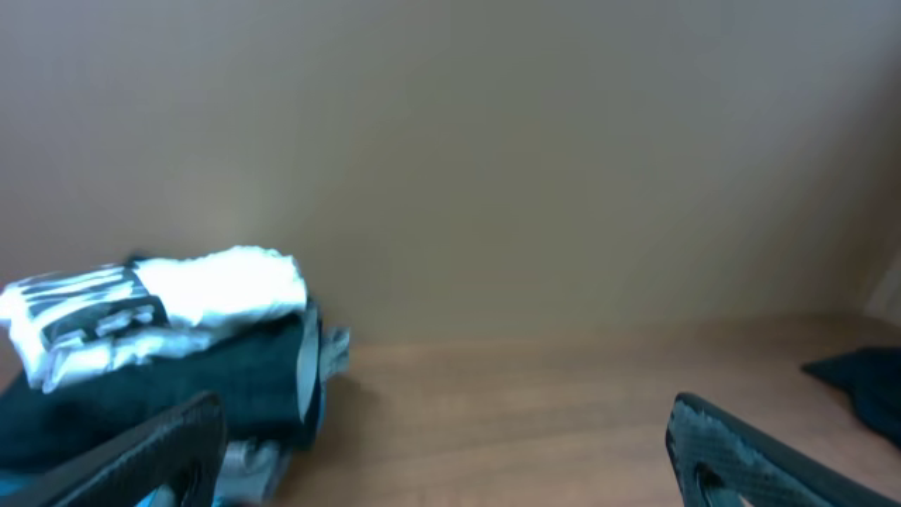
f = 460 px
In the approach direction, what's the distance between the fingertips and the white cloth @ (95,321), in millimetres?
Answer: 222 mm.
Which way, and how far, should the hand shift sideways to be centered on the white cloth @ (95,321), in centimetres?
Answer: Left by 27.7 cm.
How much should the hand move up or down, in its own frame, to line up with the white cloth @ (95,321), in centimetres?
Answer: Down by 13.0 cm.
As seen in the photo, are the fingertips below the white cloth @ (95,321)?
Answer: Yes.
